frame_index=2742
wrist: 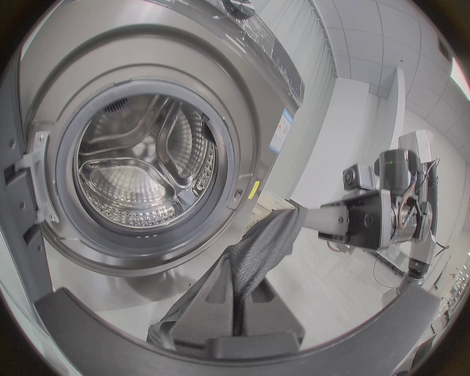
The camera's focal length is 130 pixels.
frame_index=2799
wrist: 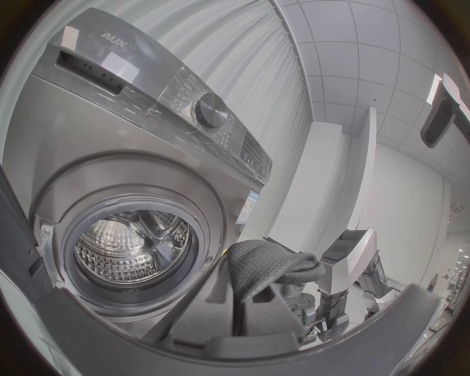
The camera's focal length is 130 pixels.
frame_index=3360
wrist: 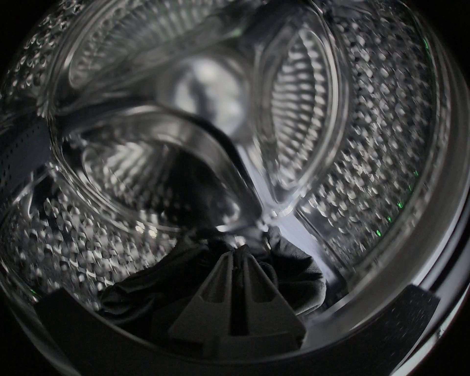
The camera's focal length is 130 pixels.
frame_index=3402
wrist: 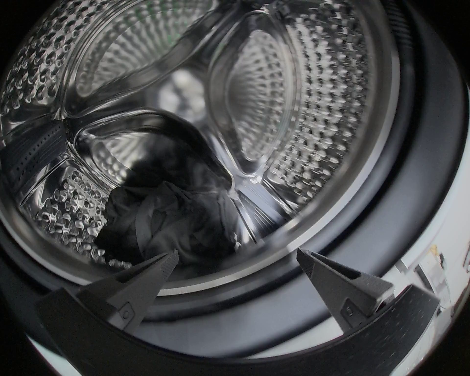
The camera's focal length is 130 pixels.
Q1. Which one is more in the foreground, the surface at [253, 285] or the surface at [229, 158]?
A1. the surface at [253, 285]

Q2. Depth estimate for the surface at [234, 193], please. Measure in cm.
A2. 32.4 centimetres

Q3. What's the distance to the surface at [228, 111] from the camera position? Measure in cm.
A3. 20.9 centimetres

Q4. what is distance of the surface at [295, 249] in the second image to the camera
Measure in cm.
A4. 215.6 centimetres

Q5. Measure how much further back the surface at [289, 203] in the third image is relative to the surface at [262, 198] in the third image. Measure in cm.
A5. 4.2 centimetres

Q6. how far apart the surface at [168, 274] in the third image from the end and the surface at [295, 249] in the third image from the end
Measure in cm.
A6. 247.1 centimetres

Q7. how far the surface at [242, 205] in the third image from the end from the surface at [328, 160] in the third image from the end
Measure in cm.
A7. 268.3 centimetres

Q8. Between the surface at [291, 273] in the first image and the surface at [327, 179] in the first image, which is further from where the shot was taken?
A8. the surface at [327, 179] in the first image

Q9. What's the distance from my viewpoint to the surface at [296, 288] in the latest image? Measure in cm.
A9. 8.6 centimetres

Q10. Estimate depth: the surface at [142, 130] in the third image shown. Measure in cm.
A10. 12.0 centimetres

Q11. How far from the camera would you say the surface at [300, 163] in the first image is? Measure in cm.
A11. 197.6 centimetres

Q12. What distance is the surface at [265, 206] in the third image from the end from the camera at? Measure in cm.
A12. 185.5 centimetres

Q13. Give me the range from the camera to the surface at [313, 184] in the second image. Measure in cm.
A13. 225.3 centimetres

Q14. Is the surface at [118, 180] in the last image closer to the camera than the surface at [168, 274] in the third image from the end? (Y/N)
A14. Y

